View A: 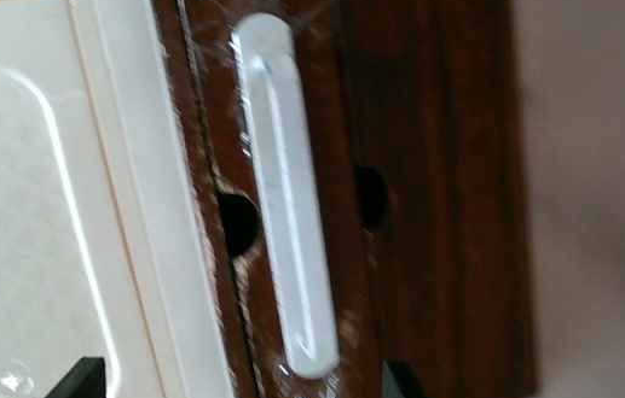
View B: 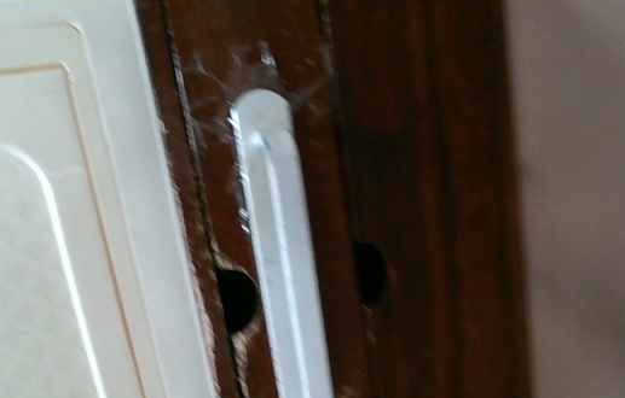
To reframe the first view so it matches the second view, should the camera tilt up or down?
up
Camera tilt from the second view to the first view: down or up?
down
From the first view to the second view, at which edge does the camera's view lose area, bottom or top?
bottom
